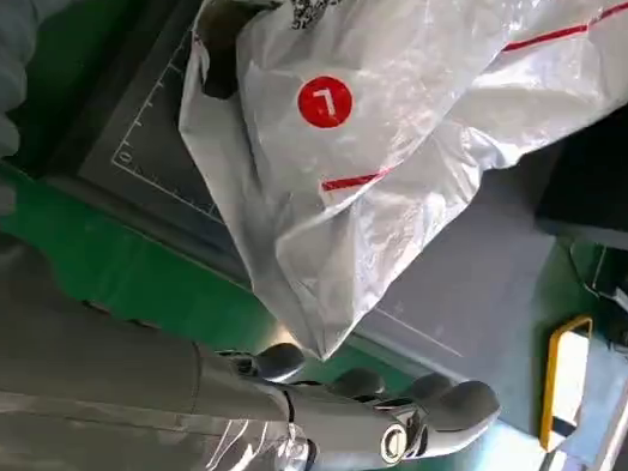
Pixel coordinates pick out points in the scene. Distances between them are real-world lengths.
distance between pixel (79, 40) and pixel (211, 211) = 0.088 metres.
pixel (131, 66) distance from lens = 0.213 metres.
pixel (64, 94) depth value = 0.226 metres.
sensor-to-pixel (79, 40) distance = 0.225 metres.
pixel (211, 211) depth value = 0.238 metres.
pixel (475, 358) distance from pixel (72, 164) = 0.295 metres.
